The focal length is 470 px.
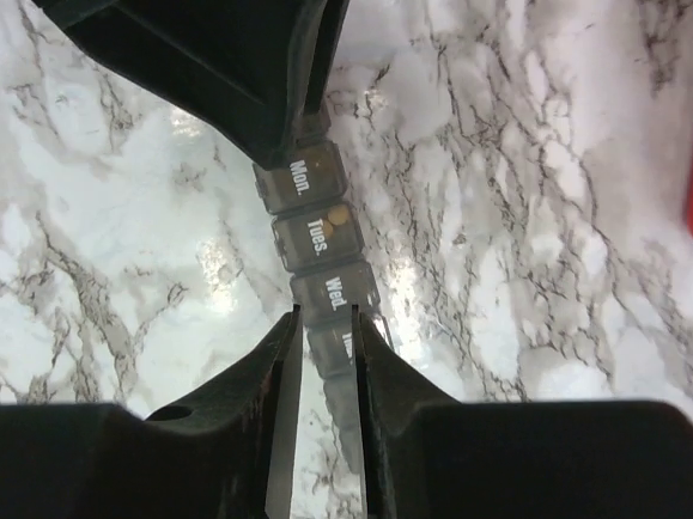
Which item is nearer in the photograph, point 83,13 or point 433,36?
point 83,13

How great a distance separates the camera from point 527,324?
10.02 inches

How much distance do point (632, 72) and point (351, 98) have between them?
138mm

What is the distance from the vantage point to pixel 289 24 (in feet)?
0.353

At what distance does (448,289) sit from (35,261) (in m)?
0.217

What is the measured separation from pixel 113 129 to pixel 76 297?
9.0cm

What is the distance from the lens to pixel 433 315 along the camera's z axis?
253 millimetres

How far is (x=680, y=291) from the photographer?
25.2 cm

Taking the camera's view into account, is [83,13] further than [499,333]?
No

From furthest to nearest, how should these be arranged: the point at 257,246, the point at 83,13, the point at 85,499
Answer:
the point at 257,246
the point at 83,13
the point at 85,499

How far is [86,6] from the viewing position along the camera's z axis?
10.2 cm

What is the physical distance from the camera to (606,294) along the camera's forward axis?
0.252 m

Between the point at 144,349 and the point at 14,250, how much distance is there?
0.273 feet

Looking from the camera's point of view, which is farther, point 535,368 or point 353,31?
point 535,368

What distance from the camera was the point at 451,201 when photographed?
0.786 feet

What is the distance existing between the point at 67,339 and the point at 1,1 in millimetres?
167

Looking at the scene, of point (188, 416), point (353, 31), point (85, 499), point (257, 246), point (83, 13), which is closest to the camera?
point (85, 499)

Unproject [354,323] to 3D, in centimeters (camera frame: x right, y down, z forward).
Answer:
(0.2, 1.8, 13.4)

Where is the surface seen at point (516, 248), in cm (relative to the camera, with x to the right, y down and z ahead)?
(8.9, -0.6, 24.5)

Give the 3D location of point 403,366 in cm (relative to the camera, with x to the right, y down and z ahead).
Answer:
(1.2, 2.2, 9.8)

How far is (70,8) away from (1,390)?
0.788 ft

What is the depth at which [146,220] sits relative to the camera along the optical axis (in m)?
0.239

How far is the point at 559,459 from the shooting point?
0.032 meters
